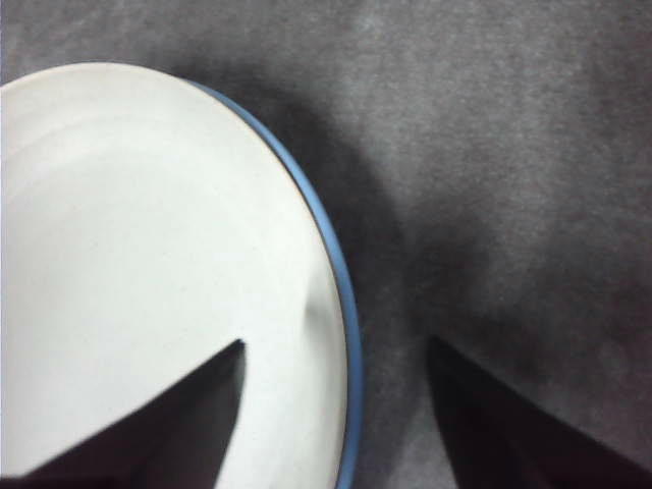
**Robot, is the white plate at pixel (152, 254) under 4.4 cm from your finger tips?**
no

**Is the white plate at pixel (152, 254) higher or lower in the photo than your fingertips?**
higher

